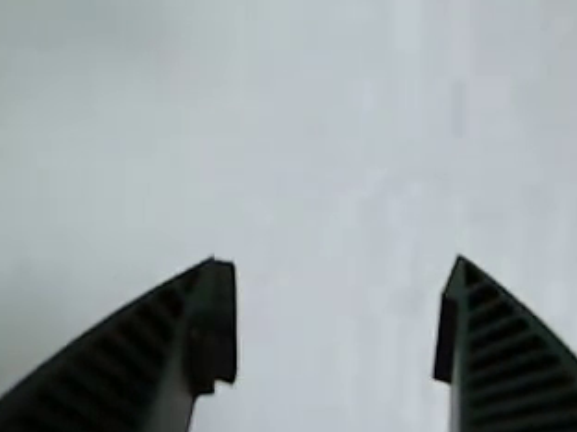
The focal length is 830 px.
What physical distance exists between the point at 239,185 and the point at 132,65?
0.127ft

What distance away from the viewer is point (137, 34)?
195 millimetres

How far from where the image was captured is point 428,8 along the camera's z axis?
0.613 ft

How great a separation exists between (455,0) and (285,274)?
3.05 inches

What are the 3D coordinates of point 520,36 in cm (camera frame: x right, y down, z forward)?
(5.2, -4.1, 18.7)

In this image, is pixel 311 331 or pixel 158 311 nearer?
pixel 158 311

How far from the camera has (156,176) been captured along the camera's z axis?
0.205 metres

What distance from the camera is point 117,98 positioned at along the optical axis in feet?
0.656

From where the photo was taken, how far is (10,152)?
0.207 metres

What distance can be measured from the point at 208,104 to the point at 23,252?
2.48 inches

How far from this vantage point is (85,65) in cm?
19.8

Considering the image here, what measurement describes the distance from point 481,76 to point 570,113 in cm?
2.2

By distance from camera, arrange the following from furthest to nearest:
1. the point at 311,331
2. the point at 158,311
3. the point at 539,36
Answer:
the point at 311,331 → the point at 539,36 → the point at 158,311

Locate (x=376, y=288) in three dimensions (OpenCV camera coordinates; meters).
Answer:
(0.022, 0.018, 0.209)

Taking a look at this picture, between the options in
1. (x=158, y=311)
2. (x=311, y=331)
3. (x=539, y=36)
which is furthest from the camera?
(x=311, y=331)

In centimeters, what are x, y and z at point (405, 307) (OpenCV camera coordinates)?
(2.9, 2.3, 21.0)

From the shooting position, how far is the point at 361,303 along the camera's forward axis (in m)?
0.210

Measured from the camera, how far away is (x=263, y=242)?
208 millimetres

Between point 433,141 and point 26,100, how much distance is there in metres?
0.099

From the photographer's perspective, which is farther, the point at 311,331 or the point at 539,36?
the point at 311,331

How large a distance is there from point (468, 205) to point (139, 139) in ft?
0.266

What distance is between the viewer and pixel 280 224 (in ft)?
0.675
